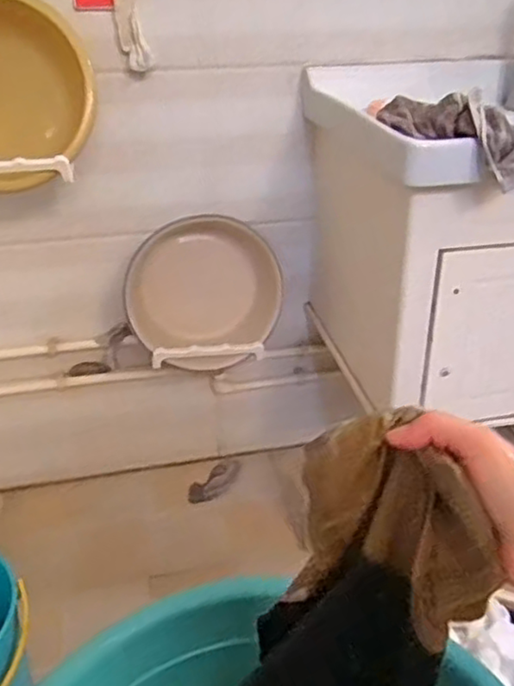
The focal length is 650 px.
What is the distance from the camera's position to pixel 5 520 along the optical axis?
59.18 inches

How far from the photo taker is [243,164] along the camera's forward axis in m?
1.235

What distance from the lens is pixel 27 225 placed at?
4.052 ft

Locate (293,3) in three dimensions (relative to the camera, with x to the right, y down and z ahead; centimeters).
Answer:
(6.3, -58.8, 107.8)

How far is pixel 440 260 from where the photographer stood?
89.3cm

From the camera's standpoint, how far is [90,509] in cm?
154.0

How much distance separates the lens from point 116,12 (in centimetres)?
102.7

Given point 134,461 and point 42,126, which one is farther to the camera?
point 134,461

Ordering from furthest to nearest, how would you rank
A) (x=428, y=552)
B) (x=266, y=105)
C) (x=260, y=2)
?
(x=266, y=105) > (x=260, y=2) > (x=428, y=552)

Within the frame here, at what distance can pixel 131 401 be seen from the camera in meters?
1.513

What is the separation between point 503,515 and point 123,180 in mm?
1041

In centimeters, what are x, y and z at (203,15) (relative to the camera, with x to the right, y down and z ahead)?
(-9.2, -56.6, 108.0)

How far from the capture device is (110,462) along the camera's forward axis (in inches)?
61.98

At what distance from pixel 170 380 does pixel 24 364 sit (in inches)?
12.40

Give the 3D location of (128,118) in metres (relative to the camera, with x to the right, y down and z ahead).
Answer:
(-0.237, -0.415, 1.169)

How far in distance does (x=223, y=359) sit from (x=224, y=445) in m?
0.402

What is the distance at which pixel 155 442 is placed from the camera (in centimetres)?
156.6

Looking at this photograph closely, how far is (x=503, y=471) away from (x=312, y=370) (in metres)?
1.121

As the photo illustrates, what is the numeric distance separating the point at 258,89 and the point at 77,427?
2.829 feet

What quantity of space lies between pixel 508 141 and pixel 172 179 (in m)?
0.670

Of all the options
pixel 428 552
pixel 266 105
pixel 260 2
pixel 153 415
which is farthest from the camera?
pixel 153 415

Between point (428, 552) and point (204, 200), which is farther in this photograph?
point (204, 200)

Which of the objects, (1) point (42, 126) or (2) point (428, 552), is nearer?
(2) point (428, 552)
